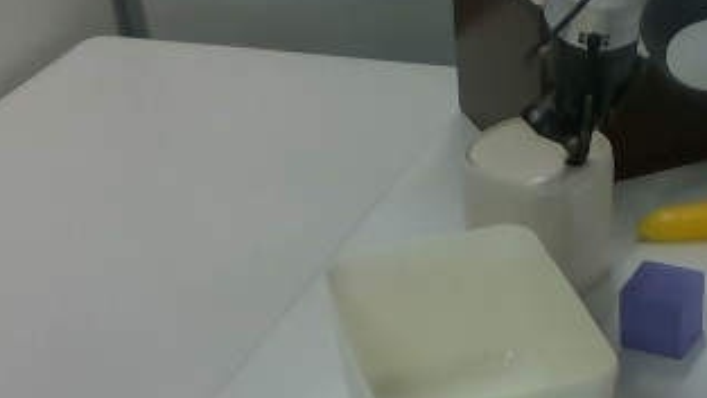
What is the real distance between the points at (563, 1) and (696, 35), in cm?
15.6
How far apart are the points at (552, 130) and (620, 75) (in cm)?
8.2
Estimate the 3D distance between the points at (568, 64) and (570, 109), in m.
0.07
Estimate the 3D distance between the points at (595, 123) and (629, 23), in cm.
16.8
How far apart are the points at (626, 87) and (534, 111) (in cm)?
9.8
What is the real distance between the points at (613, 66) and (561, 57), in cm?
4.3
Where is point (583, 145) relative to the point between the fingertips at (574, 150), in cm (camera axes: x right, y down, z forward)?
0.7, -0.2, -1.5
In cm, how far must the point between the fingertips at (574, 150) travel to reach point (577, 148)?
2.0
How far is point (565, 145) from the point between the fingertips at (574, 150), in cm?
2.2
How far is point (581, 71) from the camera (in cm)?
112.2
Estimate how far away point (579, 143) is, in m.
1.24
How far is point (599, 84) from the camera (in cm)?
113.5
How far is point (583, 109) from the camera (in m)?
1.19
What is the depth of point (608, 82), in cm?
113.6
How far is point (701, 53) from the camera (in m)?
0.94
